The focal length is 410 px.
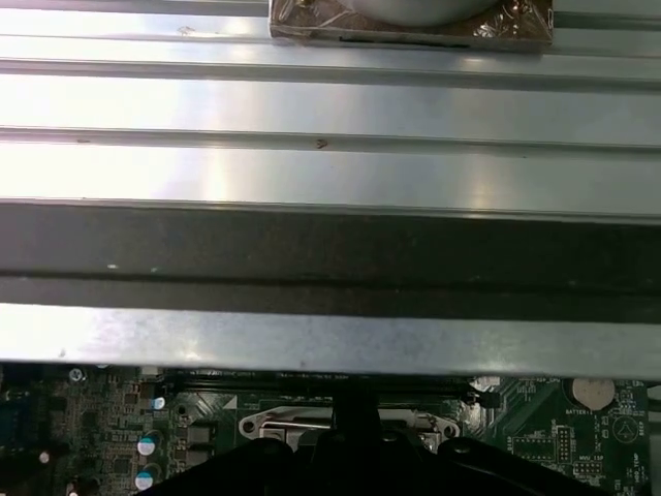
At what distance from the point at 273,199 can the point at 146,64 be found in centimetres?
10.7

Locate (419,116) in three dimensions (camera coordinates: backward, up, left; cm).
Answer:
(-23.3, 7.8, -5.2)

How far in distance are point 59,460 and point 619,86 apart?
0.356m

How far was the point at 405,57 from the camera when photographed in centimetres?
23.5

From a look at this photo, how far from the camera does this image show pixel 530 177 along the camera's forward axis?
0.762 ft

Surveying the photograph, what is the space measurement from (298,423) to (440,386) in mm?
68

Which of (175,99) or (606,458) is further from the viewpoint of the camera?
(175,99)

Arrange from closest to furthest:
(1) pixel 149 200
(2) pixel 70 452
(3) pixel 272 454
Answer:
(3) pixel 272 454
(2) pixel 70 452
(1) pixel 149 200

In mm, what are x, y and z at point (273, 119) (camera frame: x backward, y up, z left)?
(-232, 75, 31)

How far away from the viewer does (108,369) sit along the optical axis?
19.2cm

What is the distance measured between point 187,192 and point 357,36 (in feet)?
0.427

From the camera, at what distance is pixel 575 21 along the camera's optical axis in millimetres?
240

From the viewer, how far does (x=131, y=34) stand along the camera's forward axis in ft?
0.763

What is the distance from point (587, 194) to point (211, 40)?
0.760ft

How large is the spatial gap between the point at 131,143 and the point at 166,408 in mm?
145

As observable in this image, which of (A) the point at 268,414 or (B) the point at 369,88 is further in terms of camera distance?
(B) the point at 369,88

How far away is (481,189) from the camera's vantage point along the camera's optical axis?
231 millimetres

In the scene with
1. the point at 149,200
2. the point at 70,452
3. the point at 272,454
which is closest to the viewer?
the point at 272,454

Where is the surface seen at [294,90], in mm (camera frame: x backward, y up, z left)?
(-233, 92, 19)

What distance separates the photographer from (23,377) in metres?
0.185

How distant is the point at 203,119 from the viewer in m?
0.231

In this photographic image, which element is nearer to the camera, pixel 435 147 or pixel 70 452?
pixel 70 452

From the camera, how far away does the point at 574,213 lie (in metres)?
0.228
